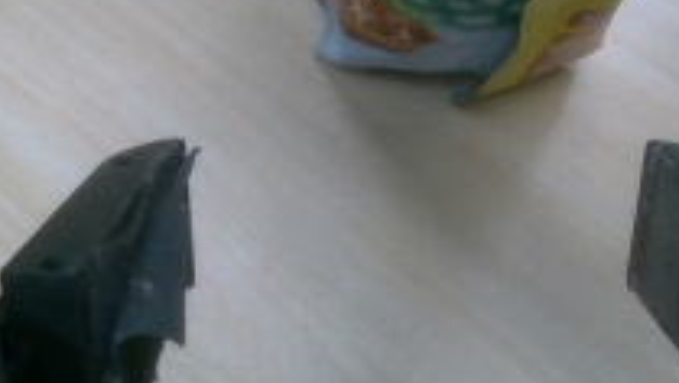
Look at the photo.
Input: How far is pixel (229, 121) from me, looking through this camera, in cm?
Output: It's about 17.8 centimetres away.
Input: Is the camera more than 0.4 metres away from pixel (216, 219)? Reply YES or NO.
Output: NO
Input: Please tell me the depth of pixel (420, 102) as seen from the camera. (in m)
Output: Close to 0.189 metres.
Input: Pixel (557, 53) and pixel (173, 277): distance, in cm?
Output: Just about 11.6 centimetres.
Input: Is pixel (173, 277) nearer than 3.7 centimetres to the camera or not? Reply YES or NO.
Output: NO
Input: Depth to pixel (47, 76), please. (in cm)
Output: 17.9 centimetres or so.
